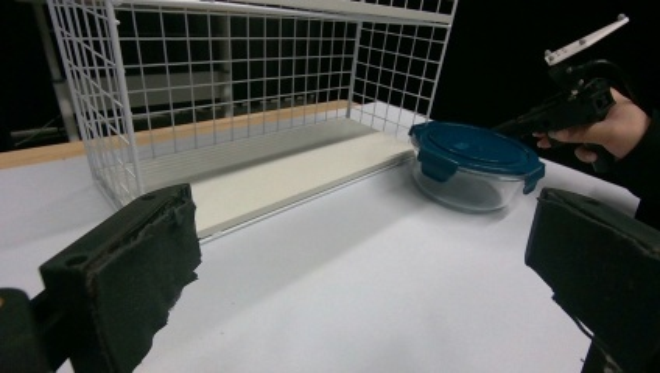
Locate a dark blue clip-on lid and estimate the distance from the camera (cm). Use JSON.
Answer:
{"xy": [470, 159], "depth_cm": 36.6}

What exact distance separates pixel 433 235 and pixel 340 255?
10.8cm

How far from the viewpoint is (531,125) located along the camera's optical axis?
426 millimetres

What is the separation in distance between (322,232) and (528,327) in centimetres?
18.6

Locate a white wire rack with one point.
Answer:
(234, 76)

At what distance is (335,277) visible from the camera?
0.278m

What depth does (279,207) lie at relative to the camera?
0.349 meters

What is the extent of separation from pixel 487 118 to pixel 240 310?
70.3 cm

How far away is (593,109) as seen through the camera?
381 mm

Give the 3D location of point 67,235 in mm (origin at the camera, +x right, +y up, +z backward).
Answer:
(-221, -42, -284)

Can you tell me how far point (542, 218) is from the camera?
0.085 meters

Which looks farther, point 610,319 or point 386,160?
point 386,160

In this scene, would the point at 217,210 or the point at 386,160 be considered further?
the point at 386,160

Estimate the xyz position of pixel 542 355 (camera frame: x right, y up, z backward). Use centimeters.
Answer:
(15.0, -11.9, -23.5)

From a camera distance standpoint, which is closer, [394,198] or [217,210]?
[217,210]

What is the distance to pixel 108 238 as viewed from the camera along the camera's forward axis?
2.44 inches

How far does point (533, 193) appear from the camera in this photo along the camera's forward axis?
0.460 metres

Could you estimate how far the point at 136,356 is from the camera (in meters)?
0.064

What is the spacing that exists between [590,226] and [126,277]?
0.094 meters
